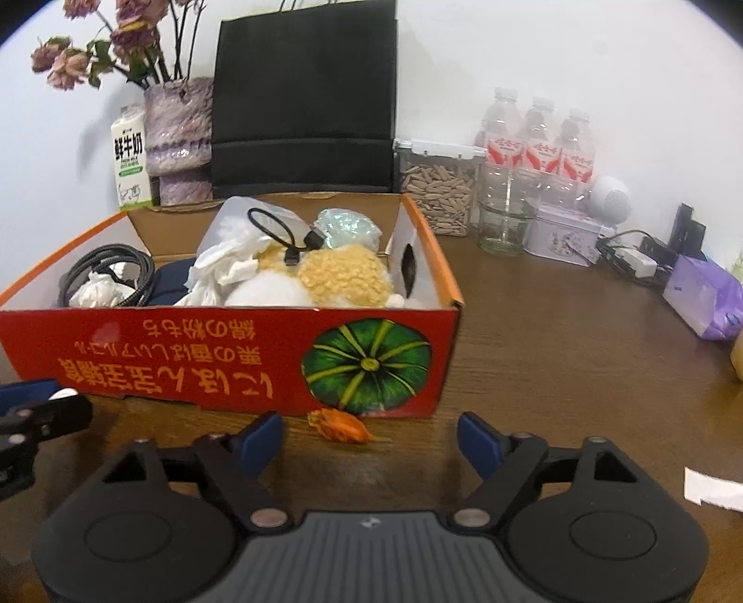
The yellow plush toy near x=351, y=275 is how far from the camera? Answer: 0.222 metres
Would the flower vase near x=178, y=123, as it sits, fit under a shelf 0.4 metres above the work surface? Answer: yes
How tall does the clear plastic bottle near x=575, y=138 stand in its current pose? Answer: 0.213 metres
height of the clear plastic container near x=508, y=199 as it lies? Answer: 0.094 metres
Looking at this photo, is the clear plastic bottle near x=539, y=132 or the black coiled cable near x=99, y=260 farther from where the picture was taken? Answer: the clear plastic bottle
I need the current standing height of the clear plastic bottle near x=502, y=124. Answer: 0.215 metres
